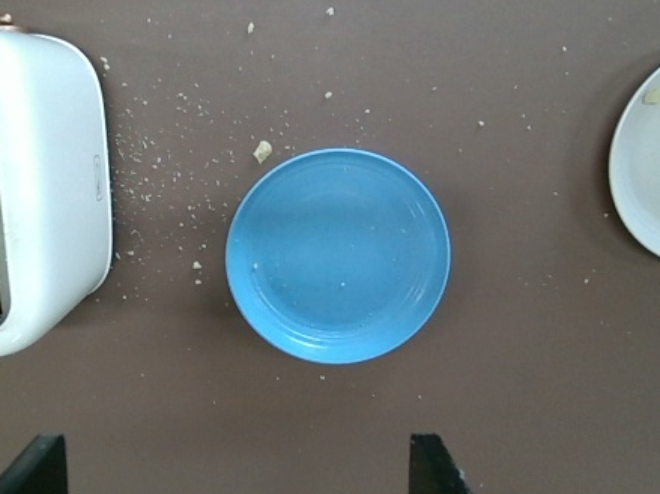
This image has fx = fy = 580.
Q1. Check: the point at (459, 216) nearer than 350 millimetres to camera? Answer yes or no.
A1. No

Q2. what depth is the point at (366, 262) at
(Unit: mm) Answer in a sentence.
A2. The distance from the camera to the point at (366, 262) is 540 millimetres.

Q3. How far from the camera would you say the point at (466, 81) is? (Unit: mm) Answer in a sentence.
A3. The camera's distance to the point at (466, 81) comes out to 511 millimetres.

